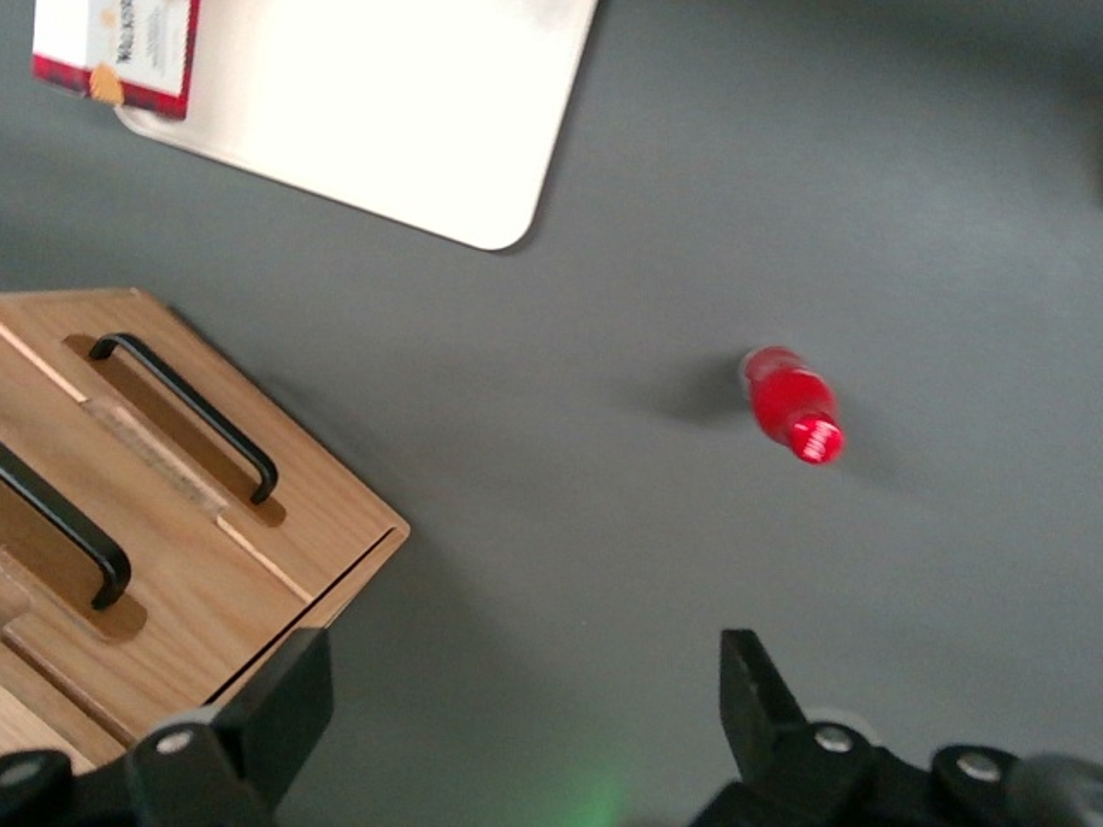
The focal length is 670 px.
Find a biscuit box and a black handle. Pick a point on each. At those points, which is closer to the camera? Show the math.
Biscuit box: pixel (121, 52), depth ≈ 48.8 cm
Black handle: pixel (66, 517), depth ≈ 34.8 cm
Depths: 34.8 < 48.8
Answer: black handle
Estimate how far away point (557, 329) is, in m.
0.565
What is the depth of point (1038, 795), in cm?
8.3
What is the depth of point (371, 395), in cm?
60.6
